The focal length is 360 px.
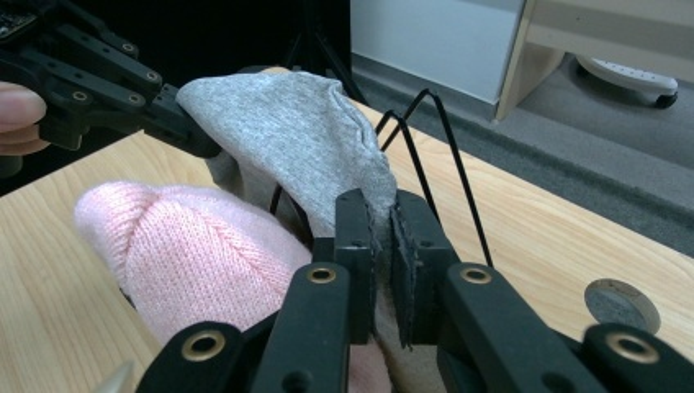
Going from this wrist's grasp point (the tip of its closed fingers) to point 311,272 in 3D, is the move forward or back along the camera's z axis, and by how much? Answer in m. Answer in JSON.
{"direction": "back", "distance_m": 0.042}

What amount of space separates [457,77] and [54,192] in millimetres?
1355

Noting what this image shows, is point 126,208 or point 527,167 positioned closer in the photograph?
point 126,208

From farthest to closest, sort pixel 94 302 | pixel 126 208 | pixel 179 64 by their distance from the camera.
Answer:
pixel 179 64
pixel 94 302
pixel 126 208

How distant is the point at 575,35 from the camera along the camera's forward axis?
107.7 cm

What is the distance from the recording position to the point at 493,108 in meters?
1.37

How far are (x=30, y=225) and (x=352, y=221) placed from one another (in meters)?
0.45

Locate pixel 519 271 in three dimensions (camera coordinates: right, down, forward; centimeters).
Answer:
(14.7, 6.3, 30.0)

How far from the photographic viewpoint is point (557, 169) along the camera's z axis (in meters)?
1.20

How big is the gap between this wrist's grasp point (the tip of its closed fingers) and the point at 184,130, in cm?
13.1

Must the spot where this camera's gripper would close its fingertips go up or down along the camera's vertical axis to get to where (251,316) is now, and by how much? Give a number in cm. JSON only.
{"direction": "down", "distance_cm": 2.1}

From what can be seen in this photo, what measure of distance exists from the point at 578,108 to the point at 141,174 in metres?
1.57

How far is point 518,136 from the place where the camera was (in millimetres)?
1330

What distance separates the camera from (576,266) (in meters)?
0.30

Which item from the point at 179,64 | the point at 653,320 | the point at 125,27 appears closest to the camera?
the point at 653,320

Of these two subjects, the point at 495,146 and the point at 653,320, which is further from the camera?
the point at 495,146

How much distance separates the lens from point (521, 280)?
0.29 meters

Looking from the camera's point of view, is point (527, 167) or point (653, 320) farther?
point (527, 167)

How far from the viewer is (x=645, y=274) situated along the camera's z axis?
0.953 feet

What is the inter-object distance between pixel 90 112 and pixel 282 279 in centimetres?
14.3

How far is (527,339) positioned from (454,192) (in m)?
0.33

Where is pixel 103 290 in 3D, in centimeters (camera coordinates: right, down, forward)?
(-21.7, 8.5, 31.6)

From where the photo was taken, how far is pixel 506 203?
35.2cm

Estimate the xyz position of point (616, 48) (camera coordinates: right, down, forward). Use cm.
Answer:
(78.4, -43.0, 102.4)

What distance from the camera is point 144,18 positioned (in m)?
1.11

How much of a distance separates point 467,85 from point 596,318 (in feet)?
4.22

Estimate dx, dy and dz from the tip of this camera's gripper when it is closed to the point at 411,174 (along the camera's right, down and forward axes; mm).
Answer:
(63, -31, 278)
